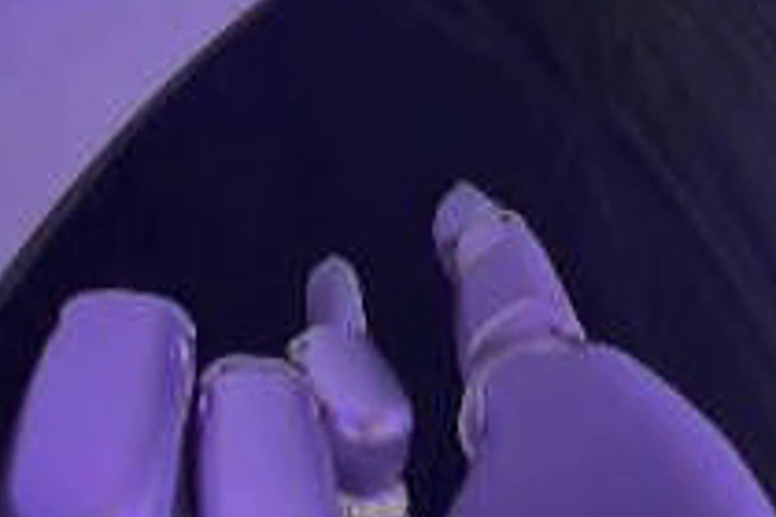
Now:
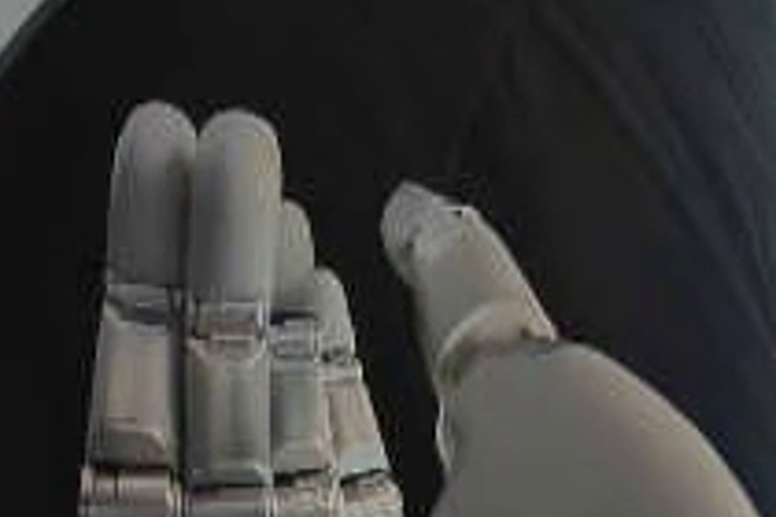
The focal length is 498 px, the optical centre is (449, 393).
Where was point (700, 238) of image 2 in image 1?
[764, 342]
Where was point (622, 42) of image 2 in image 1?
[689, 147]
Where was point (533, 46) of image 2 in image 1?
[605, 151]
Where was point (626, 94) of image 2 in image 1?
[693, 198]
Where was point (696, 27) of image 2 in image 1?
[761, 131]
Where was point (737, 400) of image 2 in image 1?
out of view
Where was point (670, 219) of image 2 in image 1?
[735, 323]
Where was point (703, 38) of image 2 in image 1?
[768, 141]
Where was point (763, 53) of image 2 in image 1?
out of view
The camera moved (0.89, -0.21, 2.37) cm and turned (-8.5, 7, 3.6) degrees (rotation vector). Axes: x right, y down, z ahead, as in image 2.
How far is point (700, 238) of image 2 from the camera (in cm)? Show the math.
Match in image 1: (764, 342)
Lens distortion: too large to triangulate
Depth ≈ 120.7 cm
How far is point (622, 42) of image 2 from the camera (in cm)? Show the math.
Match in image 1: (689, 147)
Lens distortion: too large to triangulate
Depth ≈ 106.2 cm
